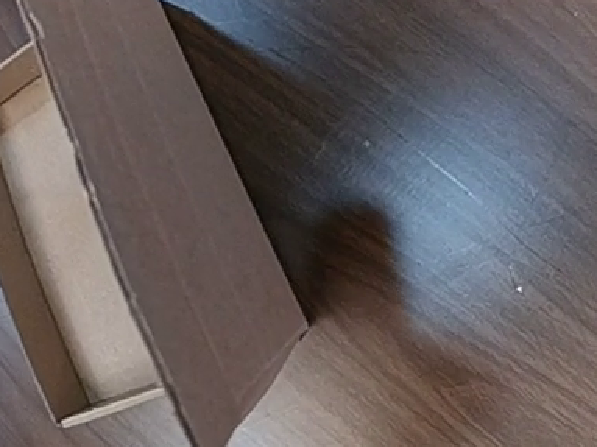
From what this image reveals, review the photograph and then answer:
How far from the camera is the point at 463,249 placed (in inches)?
9.69

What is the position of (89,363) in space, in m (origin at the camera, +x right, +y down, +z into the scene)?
(-0.118, 0.082, 0.287)

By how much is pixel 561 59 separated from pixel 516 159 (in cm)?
5.6

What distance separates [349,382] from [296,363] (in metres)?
0.03

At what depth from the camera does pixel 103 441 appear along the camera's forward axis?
286 millimetres

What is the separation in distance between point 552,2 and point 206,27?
0.18m

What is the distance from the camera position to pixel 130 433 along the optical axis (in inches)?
11.12

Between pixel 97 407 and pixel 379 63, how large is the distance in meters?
0.24

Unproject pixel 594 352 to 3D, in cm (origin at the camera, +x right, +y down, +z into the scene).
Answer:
(14.6, 6.5, 23.3)

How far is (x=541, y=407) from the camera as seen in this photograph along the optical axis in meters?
0.24

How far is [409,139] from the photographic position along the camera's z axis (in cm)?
25.4

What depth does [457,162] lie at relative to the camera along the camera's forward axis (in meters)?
0.25

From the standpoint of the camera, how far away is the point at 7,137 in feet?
0.99

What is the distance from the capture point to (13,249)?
0.29 meters

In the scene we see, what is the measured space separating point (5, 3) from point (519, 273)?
0.36 metres

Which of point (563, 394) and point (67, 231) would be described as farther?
point (67, 231)

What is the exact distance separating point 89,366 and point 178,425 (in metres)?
0.06

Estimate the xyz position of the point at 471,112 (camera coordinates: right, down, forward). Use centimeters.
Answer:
(8.3, -5.2, 24.6)

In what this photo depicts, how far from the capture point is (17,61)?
0.904 ft
